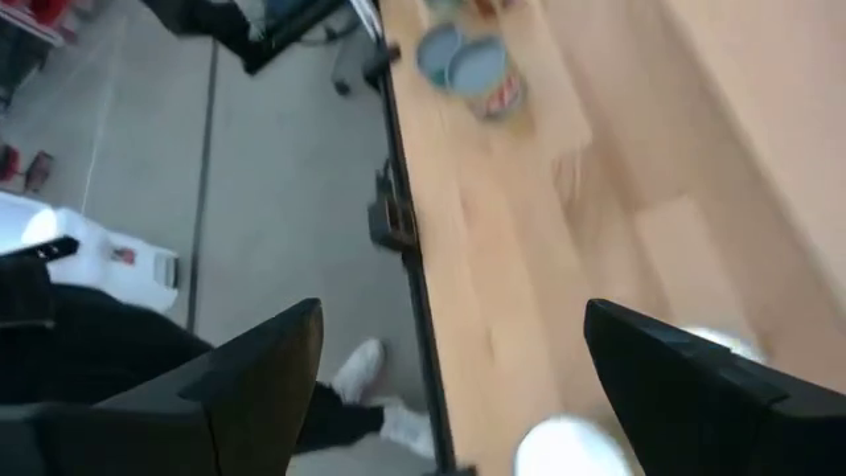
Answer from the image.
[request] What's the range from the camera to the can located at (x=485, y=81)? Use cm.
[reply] 40.1cm
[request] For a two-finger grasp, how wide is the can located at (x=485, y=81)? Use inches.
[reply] 2.4in
